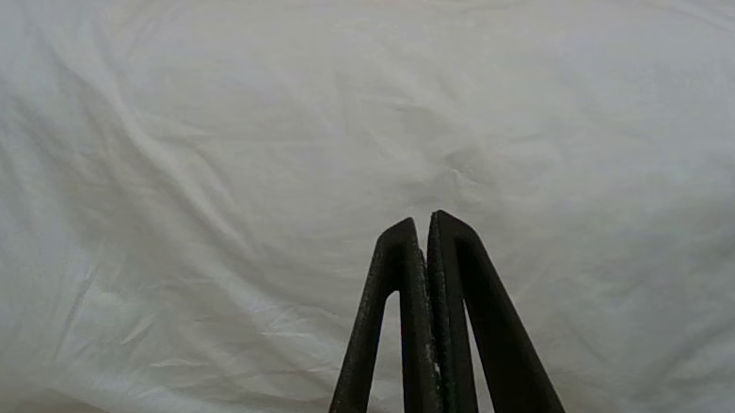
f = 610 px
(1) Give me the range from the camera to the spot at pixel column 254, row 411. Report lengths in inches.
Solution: 25.3 in
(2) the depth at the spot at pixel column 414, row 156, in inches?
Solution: 20.7 in
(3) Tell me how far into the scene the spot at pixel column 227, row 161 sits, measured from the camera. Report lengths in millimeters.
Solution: 543 mm
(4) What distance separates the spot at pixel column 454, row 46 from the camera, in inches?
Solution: 21.7 in
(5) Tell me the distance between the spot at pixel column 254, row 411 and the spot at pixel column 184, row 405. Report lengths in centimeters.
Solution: 7.4 cm
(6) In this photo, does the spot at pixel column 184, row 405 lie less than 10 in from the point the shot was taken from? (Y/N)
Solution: N
